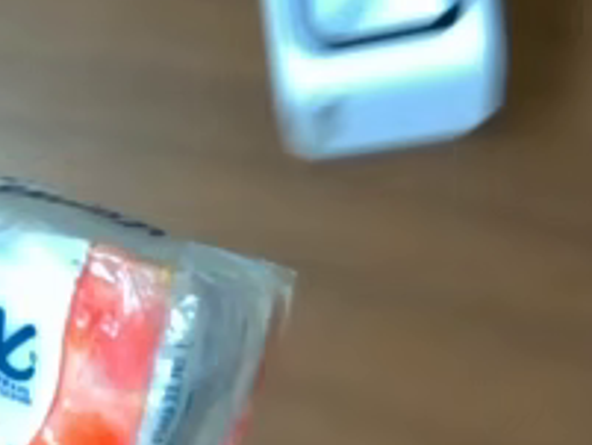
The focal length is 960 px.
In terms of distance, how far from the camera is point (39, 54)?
0.530 meters

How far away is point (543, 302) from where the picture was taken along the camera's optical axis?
460 mm

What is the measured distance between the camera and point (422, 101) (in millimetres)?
450

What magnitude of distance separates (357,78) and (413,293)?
104 mm

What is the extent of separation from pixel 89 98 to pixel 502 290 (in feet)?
0.760

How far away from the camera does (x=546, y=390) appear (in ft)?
1.469

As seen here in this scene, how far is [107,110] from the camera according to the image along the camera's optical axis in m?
0.515

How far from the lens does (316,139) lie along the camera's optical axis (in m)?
0.468

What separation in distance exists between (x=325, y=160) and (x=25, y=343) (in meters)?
0.404

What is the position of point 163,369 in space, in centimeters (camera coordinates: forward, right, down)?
(8.8, -1.2, 1.4)

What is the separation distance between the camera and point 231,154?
1.635 feet

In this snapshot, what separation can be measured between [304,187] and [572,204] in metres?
0.119

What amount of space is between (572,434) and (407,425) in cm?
6.7

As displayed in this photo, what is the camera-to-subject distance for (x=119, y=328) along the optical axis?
3.48 inches

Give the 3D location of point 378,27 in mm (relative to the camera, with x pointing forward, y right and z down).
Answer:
(434, 32, -82)

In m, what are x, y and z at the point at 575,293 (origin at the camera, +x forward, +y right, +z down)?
(0.459, 0.119, 0.033)

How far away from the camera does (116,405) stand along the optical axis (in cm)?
8.7
